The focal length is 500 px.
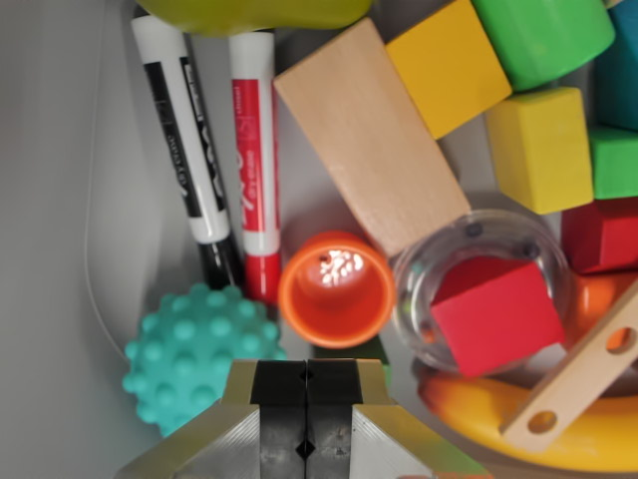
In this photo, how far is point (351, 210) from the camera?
0.719 ft

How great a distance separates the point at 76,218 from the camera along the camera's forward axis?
0.684 ft

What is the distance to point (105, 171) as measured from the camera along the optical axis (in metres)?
0.220

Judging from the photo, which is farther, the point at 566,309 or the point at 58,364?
the point at 566,309

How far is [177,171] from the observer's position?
21.3 centimetres

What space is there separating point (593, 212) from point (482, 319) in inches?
2.53

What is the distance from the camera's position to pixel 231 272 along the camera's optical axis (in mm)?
230

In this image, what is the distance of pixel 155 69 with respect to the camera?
0.638 ft

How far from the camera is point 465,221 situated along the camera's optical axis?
9.00 inches

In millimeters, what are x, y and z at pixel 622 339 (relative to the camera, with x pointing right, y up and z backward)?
(128, -42, -220)

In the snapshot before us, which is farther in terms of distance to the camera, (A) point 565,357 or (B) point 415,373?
(B) point 415,373

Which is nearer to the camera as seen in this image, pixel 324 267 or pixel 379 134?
pixel 379 134

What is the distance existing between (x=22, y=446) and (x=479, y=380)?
19.7 centimetres

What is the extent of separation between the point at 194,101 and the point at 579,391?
0.671ft

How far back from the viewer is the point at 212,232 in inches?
8.72

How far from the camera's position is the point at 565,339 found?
0.799 feet

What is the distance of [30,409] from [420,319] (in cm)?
16.3

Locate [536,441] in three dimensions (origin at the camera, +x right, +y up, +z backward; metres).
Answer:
(0.096, -0.091, -0.230)

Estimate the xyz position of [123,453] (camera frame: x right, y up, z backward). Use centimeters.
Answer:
(-8.4, -8.8, -21.0)

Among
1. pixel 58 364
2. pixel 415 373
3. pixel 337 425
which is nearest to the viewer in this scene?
pixel 337 425

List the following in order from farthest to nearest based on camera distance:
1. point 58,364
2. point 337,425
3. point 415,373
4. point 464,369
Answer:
point 415,373 > point 464,369 > point 58,364 > point 337,425

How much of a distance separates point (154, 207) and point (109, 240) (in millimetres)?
25

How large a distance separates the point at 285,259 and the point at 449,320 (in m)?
0.082
